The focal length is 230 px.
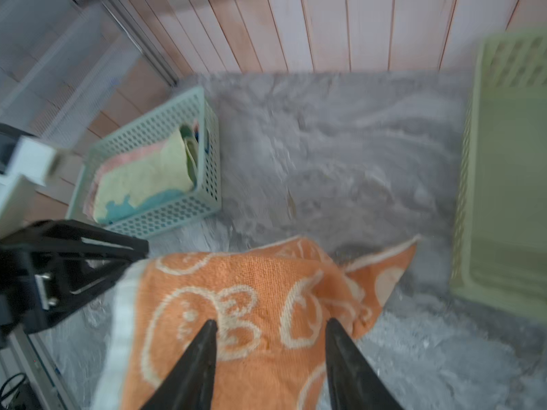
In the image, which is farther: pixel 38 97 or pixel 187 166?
pixel 38 97

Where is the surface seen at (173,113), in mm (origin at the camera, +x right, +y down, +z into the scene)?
(-228, -195, 520)

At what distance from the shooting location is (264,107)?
1.627 feet

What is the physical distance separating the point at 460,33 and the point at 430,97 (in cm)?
8.4

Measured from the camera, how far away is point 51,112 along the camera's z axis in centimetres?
46.8

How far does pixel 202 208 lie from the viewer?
0.402 m

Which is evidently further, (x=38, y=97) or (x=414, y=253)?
(x=38, y=97)

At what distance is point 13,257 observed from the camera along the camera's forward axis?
0.162 meters

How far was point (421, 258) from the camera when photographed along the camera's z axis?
28.0cm

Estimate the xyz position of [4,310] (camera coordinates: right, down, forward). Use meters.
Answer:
(-0.186, 0.068, 0.157)

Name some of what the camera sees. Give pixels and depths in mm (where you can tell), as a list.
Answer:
- towel (241, 301)
- light green perforated basket (526, 178): 267 mm

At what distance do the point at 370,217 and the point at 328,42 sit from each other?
1.052 feet

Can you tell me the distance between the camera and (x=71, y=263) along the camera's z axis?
0.625ft

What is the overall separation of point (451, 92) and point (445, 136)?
0.078 meters

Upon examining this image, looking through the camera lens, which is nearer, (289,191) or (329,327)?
(329,327)

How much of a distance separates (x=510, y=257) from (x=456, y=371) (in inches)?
4.90

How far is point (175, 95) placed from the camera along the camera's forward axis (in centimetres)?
67.0

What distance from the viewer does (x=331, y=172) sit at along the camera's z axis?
14.65 inches
